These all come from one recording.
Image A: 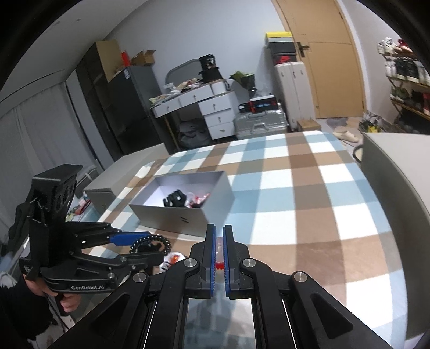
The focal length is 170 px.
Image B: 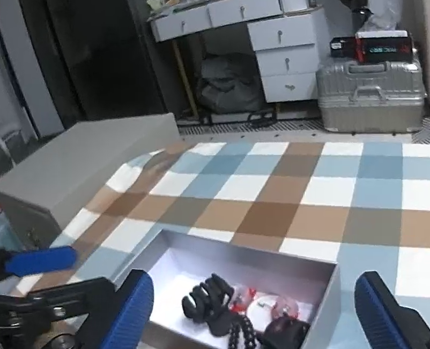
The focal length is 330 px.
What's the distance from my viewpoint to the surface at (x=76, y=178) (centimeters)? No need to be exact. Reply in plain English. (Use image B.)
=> The surface at (x=76, y=178) has a depth from the camera of 57 centimeters.
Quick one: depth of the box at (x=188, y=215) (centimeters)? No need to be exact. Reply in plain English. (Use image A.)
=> The photo places the box at (x=188, y=215) at a depth of 23 centimeters.
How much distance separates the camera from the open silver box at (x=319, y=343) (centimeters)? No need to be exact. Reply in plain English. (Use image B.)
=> The open silver box at (x=319, y=343) lies at roughly 20 centimeters from the camera.
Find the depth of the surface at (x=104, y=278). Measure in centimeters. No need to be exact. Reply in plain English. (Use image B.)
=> The surface at (x=104, y=278) sits 17 centimeters from the camera.
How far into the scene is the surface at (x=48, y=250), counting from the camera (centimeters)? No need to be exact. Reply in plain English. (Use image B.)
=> From the lens, the surface at (x=48, y=250) is about 23 centimeters away.
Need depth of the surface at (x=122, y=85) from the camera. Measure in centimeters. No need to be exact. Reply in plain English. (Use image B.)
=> Measured from the camera, the surface at (x=122, y=85) is 216 centimeters away.
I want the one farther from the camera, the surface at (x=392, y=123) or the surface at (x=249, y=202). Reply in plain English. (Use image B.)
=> Ranking the surface at (x=392, y=123) and the surface at (x=249, y=202) by depth, the farther comes out as the surface at (x=392, y=123).
